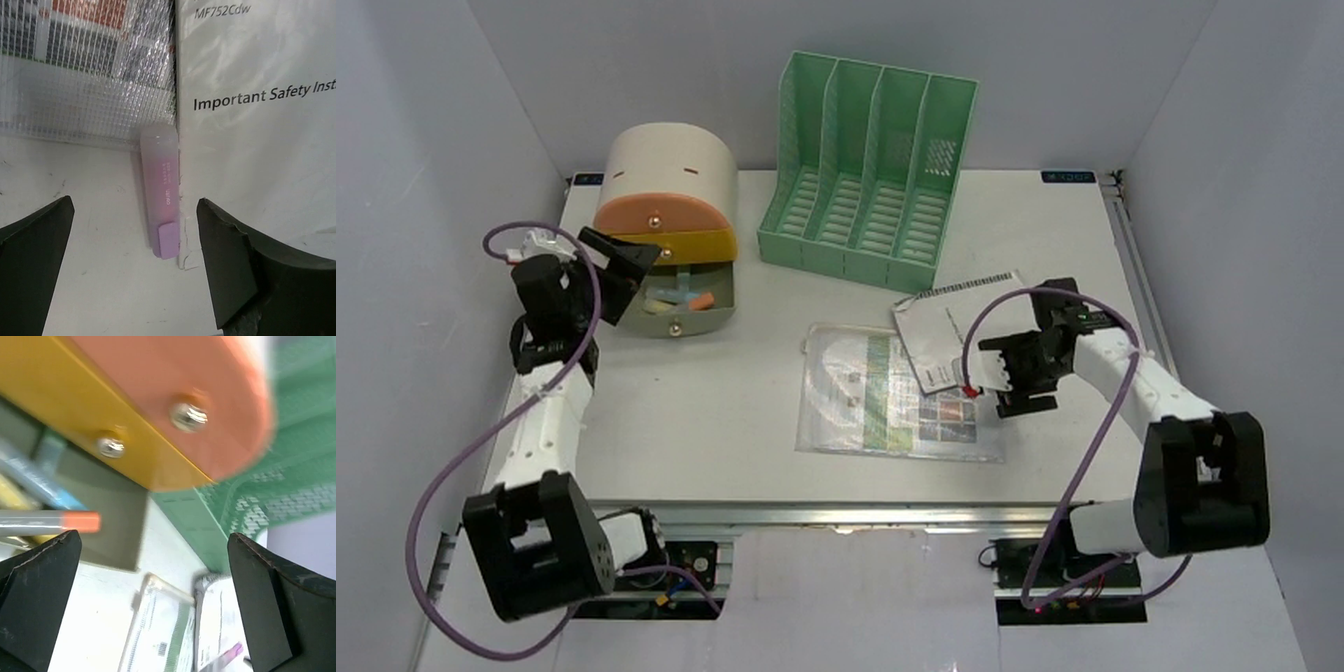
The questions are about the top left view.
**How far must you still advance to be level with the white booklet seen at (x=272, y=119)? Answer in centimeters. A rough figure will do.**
6 cm

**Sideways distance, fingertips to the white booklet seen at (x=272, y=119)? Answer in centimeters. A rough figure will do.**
9 cm to the right

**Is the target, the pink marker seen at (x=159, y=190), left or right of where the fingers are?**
Right

